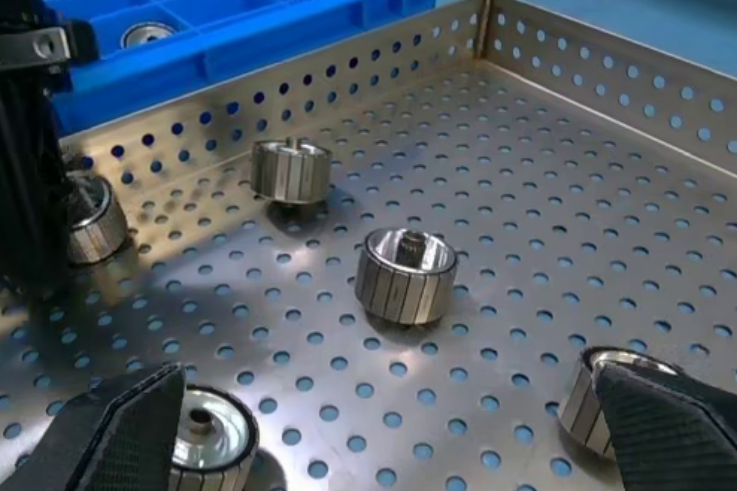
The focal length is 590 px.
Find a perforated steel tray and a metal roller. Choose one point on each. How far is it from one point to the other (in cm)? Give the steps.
Perforated steel tray: pixel (613, 187), depth: about 27.8 cm
Metal roller: pixel (408, 264), depth: about 21.5 cm
Gap across the image: about 11.6 cm
Depth gap = 27.8 - 21.5 = 6.3 cm
Straight-line distance = sqrt(gap across the image^2 + depth gap^2) = sqrt(11.6^2 + 6.3^2) = 13.2 cm
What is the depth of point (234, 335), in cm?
22.7
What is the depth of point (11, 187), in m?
0.187
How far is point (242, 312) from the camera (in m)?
0.237
